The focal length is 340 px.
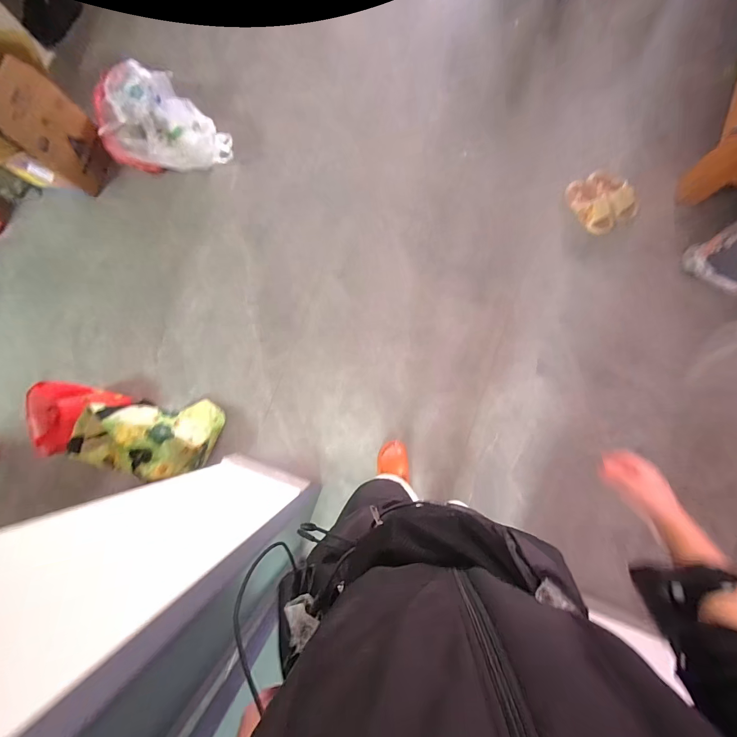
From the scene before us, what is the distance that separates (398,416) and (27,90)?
1.714 metres

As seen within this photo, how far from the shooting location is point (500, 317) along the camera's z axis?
1.269 m

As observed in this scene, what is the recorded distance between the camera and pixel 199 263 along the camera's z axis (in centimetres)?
139.0

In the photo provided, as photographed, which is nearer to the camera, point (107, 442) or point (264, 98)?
point (107, 442)

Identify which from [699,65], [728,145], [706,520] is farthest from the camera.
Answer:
[699,65]

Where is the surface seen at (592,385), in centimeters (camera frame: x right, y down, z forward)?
(81.5, 6.1, 123.7)

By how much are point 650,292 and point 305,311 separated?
4.228ft

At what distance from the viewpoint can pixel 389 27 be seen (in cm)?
143.3

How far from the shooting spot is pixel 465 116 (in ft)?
4.549

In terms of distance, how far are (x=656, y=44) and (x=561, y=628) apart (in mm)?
2100

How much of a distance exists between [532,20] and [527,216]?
92.1 centimetres

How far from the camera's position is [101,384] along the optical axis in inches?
51.35

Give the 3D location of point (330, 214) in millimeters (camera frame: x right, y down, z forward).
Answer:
(-151, -606, 1339)

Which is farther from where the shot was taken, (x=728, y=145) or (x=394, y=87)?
(x=394, y=87)

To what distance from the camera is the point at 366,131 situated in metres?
1.398

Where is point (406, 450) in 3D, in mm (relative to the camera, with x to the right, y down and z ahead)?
(137, 295, 1230)

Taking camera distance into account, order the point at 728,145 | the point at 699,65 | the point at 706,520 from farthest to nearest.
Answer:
the point at 699,65
the point at 706,520
the point at 728,145

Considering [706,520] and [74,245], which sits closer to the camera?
[706,520]

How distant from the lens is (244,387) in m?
1.305

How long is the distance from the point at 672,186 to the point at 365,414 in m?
1.416

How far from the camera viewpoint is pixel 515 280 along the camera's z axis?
50.50 inches

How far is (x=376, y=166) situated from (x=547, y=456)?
129.0 cm

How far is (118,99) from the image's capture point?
122.2 centimetres
